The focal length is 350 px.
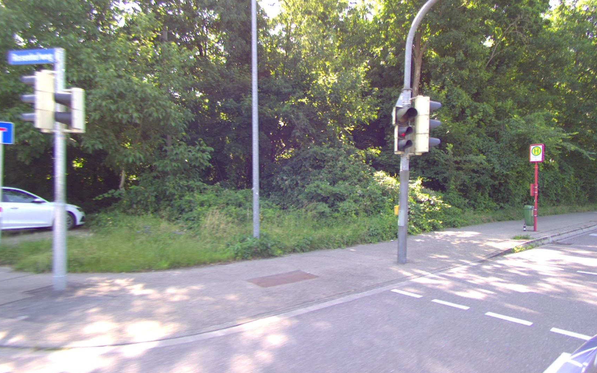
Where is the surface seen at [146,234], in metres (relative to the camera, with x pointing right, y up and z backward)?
(-3.84, -1.18, -8.74)

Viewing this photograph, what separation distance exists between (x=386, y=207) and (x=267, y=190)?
624 cm

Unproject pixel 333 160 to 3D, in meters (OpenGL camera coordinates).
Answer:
(1.53, 1.11, -15.33)

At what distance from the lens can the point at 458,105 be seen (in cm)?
1727

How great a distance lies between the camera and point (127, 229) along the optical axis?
940cm

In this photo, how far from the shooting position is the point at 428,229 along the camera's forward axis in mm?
12060

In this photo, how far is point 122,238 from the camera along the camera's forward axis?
28.4 feet

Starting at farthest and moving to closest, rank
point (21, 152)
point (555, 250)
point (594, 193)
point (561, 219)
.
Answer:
point (594, 193) > point (561, 219) > point (21, 152) > point (555, 250)

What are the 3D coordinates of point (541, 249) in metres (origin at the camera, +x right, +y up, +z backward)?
(6.48, -1.63, -9.25)

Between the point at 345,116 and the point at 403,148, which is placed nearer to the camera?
the point at 403,148

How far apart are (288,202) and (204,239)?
6.34 metres

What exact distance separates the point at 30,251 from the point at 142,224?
7.29ft

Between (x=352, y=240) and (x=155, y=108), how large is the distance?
760 cm

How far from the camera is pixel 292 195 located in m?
14.5

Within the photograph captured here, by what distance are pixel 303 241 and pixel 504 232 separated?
25.0 feet

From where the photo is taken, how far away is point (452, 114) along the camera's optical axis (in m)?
17.8

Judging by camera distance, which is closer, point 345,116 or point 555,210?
point 345,116

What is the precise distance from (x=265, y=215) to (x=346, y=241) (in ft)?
8.59

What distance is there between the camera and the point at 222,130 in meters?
16.9

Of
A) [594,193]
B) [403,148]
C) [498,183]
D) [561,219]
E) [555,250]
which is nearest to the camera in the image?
[403,148]

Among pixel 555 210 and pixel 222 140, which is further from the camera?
pixel 555 210

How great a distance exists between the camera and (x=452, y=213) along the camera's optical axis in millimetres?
14655

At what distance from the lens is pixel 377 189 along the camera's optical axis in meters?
12.8
